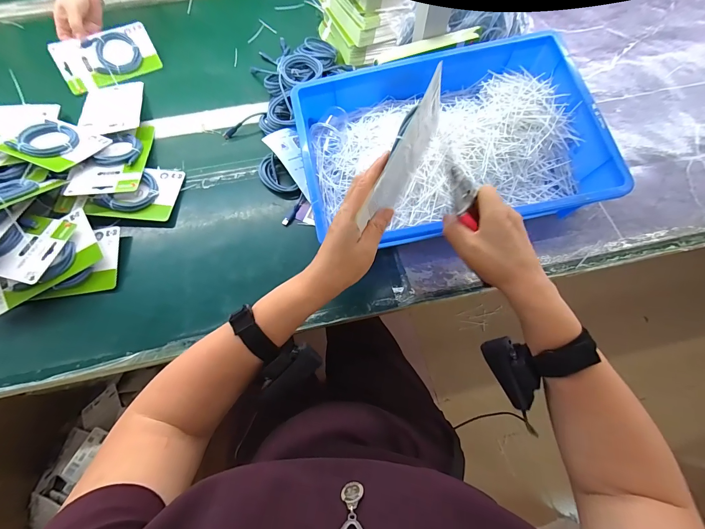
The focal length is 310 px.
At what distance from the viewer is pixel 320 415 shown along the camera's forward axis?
1.392ft

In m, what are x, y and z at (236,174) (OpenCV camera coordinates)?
(-0.203, -0.156, 0.543)

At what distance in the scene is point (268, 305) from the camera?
0.315m

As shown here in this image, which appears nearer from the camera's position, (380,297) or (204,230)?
(380,297)

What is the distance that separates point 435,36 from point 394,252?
0.367m

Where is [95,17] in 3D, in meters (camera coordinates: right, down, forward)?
(-0.527, -0.505, 0.636)

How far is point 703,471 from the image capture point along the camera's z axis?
1.101 m

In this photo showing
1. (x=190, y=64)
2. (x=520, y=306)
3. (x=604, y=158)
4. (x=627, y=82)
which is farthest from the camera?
(x=190, y=64)

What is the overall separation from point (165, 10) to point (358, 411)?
3.168ft

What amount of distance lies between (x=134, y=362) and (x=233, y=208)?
265 millimetres

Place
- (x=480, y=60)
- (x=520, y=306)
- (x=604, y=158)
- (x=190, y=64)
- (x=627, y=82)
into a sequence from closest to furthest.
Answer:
(x=520, y=306), (x=604, y=158), (x=480, y=60), (x=627, y=82), (x=190, y=64)

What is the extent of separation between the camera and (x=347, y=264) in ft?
0.996

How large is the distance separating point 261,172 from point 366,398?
43.6cm

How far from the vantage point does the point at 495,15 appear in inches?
20.35

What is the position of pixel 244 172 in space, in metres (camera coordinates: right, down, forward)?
(-0.190, -0.161, 0.546)

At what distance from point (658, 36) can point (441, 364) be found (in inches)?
40.06

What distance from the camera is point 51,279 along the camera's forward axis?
442 mm

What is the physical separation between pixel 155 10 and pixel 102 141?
0.429m

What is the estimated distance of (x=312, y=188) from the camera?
432 millimetres

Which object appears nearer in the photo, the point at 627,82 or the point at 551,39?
the point at 551,39

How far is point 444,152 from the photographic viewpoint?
456 mm

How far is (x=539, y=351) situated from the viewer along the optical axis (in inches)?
11.88

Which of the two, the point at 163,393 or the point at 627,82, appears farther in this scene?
the point at 627,82
